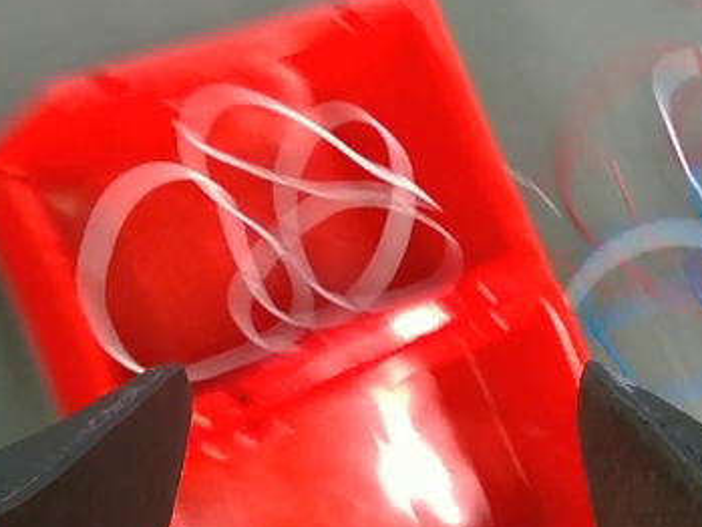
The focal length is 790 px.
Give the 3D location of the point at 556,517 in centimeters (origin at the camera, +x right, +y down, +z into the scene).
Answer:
(9.1, 11.2, 34.1)

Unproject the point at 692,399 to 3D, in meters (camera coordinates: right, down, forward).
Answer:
(0.172, 0.068, 0.388)

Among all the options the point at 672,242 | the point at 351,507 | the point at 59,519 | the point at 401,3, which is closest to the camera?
the point at 59,519

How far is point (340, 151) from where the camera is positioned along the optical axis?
1.170 feet

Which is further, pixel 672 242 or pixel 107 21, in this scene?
pixel 672 242

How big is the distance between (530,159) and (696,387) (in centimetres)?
14.3

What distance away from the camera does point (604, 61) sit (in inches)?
16.11

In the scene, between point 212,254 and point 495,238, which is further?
point 212,254

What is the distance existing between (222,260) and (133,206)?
0.140ft

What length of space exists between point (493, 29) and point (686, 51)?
11.6cm

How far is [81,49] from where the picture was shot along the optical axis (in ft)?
1.111

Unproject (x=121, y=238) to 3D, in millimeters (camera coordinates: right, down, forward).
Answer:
(-94, -10, 326)

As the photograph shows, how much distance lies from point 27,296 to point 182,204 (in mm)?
77

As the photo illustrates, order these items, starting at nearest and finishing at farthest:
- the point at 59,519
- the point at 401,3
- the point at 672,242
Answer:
the point at 59,519 → the point at 401,3 → the point at 672,242

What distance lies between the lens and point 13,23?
1.092ft

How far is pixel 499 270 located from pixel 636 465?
0.180 meters

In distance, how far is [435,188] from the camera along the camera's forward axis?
1.061ft

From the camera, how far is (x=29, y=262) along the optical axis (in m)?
0.284

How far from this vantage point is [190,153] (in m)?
0.334

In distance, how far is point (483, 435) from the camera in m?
0.354

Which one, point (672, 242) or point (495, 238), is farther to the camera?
point (672, 242)

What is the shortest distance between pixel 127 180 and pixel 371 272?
11.1cm

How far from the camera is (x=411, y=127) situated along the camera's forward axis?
322 millimetres
